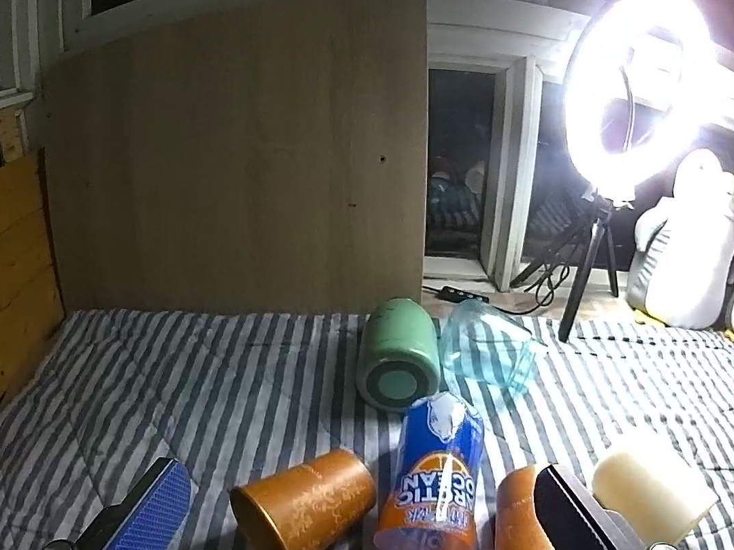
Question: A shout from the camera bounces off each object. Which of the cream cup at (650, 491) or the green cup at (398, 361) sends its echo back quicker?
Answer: The cream cup.

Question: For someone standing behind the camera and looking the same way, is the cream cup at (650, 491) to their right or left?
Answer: Right.

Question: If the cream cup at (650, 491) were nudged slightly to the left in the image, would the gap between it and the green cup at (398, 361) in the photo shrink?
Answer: Yes.

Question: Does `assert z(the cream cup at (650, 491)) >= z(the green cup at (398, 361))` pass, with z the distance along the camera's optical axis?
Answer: No.

